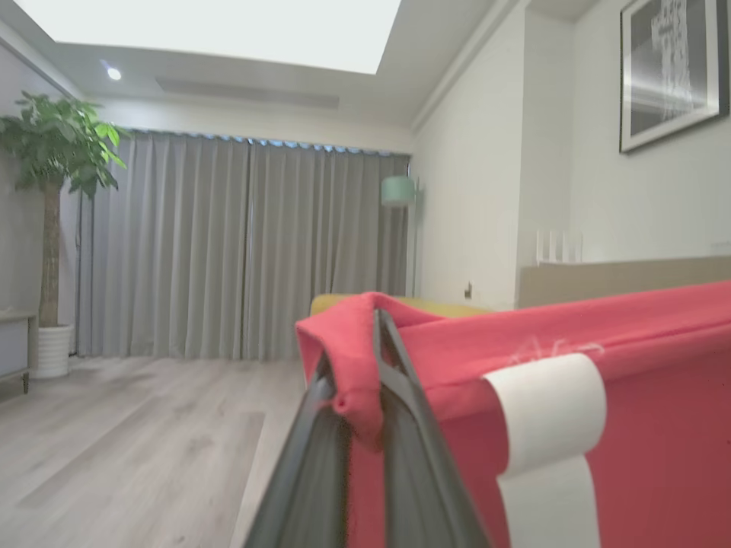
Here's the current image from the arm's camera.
Depth order question: does the surface at x=183, y=367 come after the pale wooden floor at x=64, y=441 going away from the camera?
[a] Yes
[b] No
a
Is the surface at x=425, y=229 nearer to the point the photo was taken from than the surface at x=473, y=158?
[a] Yes
[b] No
b
The surface at x=683, y=149 — depth?
[a] 2.0 ft
[b] 4.2 ft
b
does the camera sit more than 24 ft from the surface at x=215, y=290
[a] Yes
[b] No
b
I'm wondering how far the surface at x=183, y=367 is from the pale wooden floor at x=64, y=441.
[a] 4.7 ft
[b] 11.6 ft
[c] 7.4 ft
a
Please determine how far apart the surface at x=84, y=67 and the surface at x=209, y=41 are.
[a] 3.7 ft
[b] 6.5 ft
a
